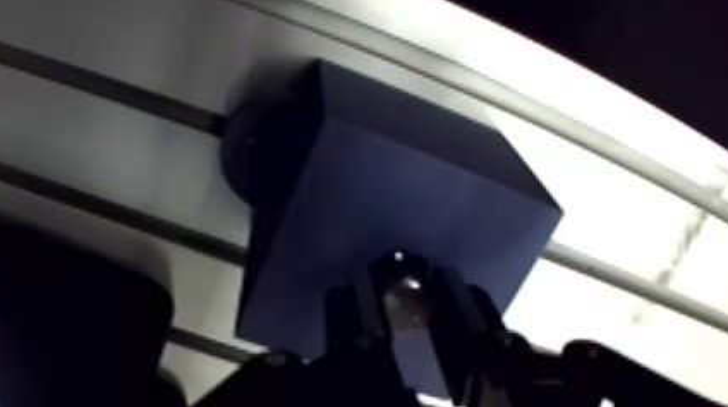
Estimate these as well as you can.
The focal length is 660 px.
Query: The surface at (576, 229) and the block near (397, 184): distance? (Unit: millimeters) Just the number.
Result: 122
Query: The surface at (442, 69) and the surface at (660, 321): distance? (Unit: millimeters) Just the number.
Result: 166
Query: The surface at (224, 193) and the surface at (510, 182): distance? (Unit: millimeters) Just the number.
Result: 116
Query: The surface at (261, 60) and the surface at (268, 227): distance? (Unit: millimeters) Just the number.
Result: 69
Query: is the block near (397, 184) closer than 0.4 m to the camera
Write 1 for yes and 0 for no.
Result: 1
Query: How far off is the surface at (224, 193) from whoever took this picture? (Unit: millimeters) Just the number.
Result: 250
